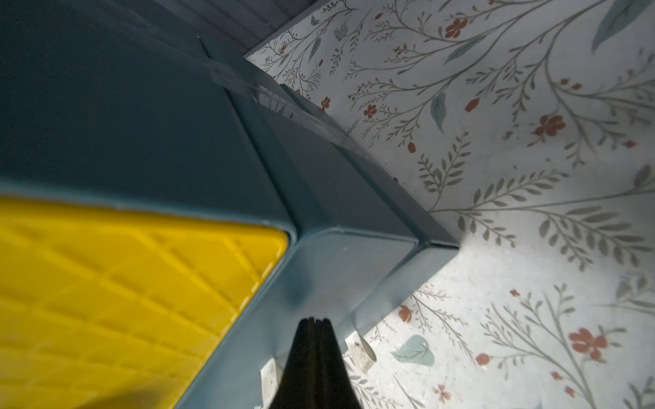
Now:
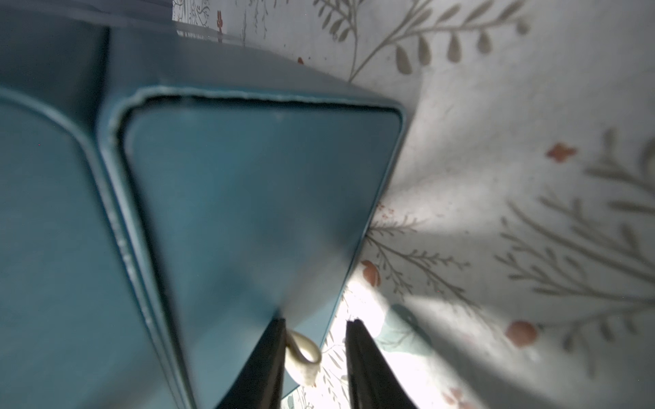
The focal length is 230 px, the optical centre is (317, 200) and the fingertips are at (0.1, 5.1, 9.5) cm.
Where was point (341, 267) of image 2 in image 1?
[384, 304]
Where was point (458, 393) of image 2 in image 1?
[442, 387]
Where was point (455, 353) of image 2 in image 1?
[447, 366]
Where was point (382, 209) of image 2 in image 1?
[426, 282]
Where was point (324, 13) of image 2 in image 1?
[423, 172]
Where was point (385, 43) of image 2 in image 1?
[455, 210]
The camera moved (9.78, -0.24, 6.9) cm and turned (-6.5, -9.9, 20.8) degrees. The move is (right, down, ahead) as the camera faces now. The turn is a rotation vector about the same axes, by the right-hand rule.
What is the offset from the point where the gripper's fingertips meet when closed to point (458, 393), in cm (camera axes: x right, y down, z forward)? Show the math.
In image 1: (442, 387)
Lens distortion: small
With the camera's turn undone = (442, 387) rotated by (6.5, 9.9, -20.8) degrees = (547, 305)
Shift in x = 547 - 458 = 89 px
Pixels from centre = 547 - 317 = 230 px
Depth = (focal length * move right - pixels from centre * move ahead) / shift = (230 * 9.78 - 230 * 6.9) / 89 = (2249.4 - 1587) / 89 = 662.4 / 89 = 7.4 cm
Right of the camera ≈ 4.6 cm
Down from the camera ≈ 5.8 cm
Offset = (right, down, depth) - fingertips = (4.6, 5.8, 7.4) - (0.1, 5.1, 9.5) = (4.5, 0.7, -2.1) cm
Between the fingers? maybe
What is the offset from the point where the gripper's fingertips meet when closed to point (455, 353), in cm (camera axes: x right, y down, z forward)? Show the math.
In image 1: (447, 366)
Lens distortion: small
With the camera's turn undone = (447, 366) rotated by (6.5, 9.9, -20.8) degrees = (547, 283)
Shift in x = 547 - 455 = 92 px
Pixels from centre = 547 - 317 = 230 px
Depth = (focal length * move right - pixels from centre * move ahead) / shift = (230 * 9.78 - 230 * 6.9) / 92 = (2249.4 - 1587) / 92 = 662.4 / 92 = 7.2 cm
Right of the camera ≈ 4.3 cm
Down from the camera ≈ 4.5 cm
Offset = (right, down, depth) - fingertips = (4.3, 4.5, 7.2) - (0.1, 5.1, 9.5) = (4.2, -0.6, -2.3) cm
Between the fingers? maybe
